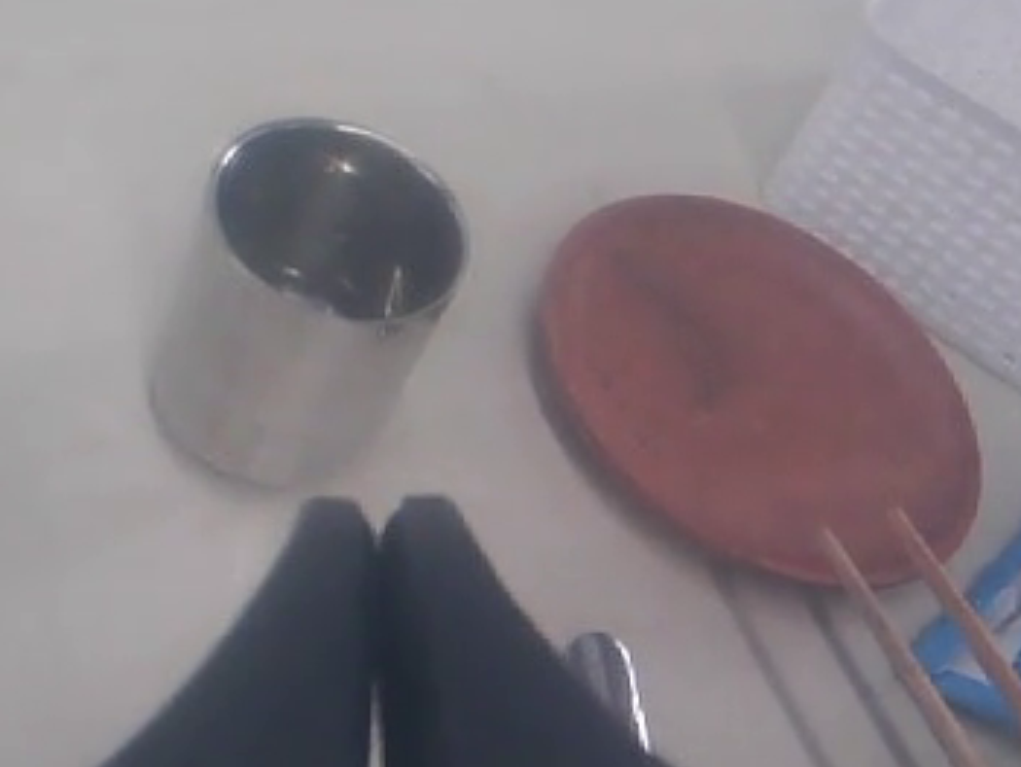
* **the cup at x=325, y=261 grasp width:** 0.060 metres
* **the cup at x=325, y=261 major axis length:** 0.097 metres
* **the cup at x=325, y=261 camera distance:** 0.380 metres
